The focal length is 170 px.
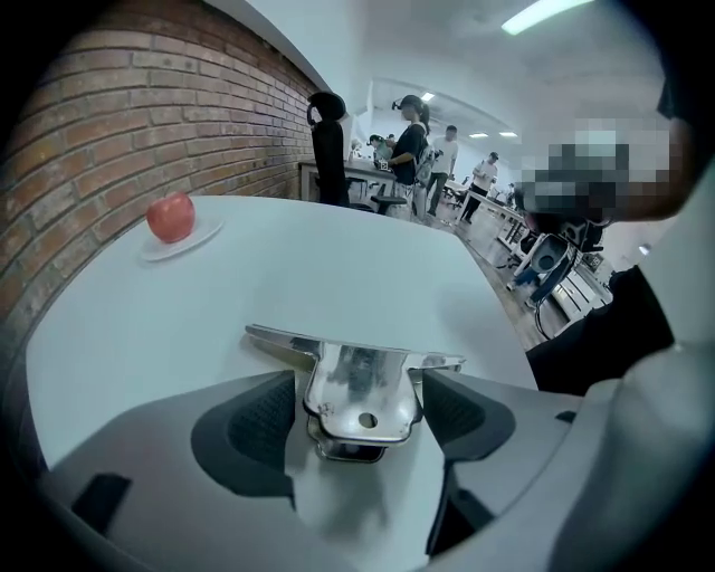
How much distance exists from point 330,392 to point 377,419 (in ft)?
0.082

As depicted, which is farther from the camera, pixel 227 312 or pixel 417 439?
pixel 227 312

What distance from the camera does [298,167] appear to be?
4.025ft

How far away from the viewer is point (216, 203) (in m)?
0.320

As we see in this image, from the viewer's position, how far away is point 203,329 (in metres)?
0.117

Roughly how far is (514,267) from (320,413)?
3360 millimetres

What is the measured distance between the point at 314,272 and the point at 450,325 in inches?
6.53

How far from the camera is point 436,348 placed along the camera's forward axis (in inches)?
5.74

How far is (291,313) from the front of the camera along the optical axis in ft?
0.487

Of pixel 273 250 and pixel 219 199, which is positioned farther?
pixel 219 199

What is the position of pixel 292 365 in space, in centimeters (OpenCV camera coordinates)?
(-5.0, 5.8, 11.6)

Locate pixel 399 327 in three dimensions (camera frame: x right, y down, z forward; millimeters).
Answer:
(39, 38, 157)

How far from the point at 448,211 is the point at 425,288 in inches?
176.63

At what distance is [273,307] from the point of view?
0.149 metres

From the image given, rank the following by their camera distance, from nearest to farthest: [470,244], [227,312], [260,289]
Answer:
[227,312]
[260,289]
[470,244]

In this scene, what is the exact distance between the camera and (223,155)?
48.3 cm

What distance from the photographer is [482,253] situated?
227.5cm

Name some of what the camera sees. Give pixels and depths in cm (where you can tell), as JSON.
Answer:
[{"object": "red apple", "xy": [171, 217]}, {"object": "brick wall", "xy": [101, 123]}, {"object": "white table", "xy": [368, 258], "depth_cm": 23.2}, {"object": "small white plate", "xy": [201, 237]}]
